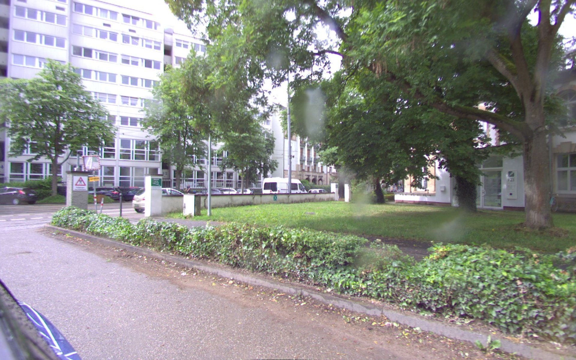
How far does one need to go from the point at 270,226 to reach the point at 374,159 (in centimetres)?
691

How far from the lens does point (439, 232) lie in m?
7.27

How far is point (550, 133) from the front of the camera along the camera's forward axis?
23.6ft

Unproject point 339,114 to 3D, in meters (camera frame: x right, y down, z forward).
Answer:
(2.37, -2.63, 12.61)

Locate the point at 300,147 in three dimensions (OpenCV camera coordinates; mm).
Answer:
(4067, -7313, 71026)

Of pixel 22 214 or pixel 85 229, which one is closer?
pixel 85 229

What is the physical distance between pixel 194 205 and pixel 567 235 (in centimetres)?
1148

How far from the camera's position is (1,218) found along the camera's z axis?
14.2m

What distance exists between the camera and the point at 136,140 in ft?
137

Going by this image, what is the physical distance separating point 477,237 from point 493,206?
14.6m

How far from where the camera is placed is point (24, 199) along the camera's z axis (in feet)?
79.9

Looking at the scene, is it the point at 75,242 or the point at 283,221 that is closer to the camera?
the point at 75,242

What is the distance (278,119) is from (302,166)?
12734 mm

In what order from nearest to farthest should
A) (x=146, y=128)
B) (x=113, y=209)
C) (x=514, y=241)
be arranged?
(x=514, y=241), (x=113, y=209), (x=146, y=128)

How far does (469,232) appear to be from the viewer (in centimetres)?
726

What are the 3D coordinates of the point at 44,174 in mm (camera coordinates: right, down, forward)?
(-28477, -570, 35671)

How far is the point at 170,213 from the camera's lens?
1407 centimetres

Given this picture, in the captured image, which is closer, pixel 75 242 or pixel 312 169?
pixel 75 242

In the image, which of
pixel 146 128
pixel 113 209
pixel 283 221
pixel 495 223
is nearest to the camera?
pixel 495 223

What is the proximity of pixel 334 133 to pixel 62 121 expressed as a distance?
1181 inches

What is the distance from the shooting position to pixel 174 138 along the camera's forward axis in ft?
137

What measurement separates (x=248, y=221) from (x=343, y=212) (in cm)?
541

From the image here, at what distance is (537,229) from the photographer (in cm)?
700
